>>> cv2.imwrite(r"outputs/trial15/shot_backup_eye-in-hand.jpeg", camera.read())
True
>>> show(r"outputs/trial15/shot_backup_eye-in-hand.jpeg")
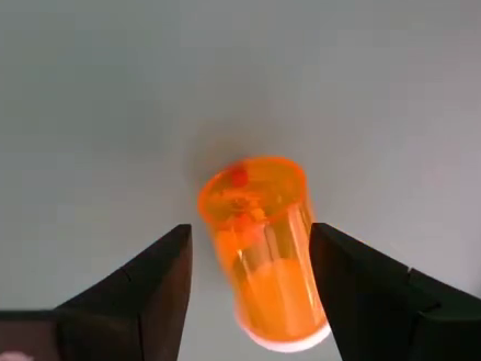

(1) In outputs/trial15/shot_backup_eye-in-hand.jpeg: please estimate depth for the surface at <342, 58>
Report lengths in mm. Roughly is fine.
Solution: From the lens, the surface at <342, 58> is about 134 mm away.
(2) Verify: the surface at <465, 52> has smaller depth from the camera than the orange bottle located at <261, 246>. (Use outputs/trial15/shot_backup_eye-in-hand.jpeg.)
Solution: no
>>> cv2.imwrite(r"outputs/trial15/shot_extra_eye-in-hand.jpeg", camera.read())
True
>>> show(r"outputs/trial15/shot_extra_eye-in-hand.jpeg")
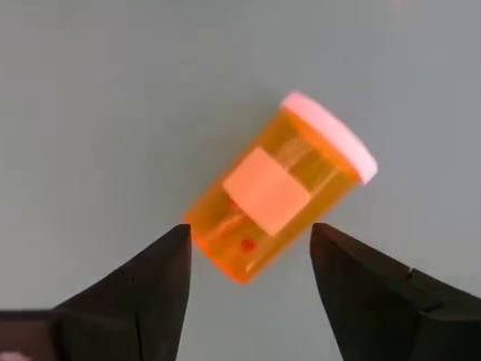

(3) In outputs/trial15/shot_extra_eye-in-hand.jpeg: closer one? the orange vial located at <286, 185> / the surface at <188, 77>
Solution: Of the surface at <188, 77> and the orange vial located at <286, 185>, the one nearer the lens is the orange vial located at <286, 185>.
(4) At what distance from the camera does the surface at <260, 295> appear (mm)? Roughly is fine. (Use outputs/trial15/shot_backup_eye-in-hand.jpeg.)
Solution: Along the camera's viewing axis, the surface at <260, 295> is 135 mm out.
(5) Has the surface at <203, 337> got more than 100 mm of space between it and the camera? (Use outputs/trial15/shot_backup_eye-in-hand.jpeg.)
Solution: yes
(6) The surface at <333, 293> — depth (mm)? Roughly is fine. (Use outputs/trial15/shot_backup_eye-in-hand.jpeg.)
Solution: Measured from the camera, the surface at <333, 293> is 91 mm away.
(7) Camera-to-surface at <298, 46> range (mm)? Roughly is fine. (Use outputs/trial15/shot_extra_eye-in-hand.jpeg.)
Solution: Looking through the camera, the surface at <298, 46> is about 156 mm away.
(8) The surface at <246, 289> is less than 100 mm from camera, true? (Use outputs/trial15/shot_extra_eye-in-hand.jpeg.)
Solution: no
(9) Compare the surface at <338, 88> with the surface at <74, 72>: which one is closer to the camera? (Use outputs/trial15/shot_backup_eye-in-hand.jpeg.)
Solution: Of the two, the surface at <338, 88> and the surface at <74, 72>, the one nearest the camera is the surface at <74, 72>.
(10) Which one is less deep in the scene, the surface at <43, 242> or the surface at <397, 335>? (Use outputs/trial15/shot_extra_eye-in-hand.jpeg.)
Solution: Of the surface at <43, 242> and the surface at <397, 335>, the shallower in depth is the surface at <397, 335>.
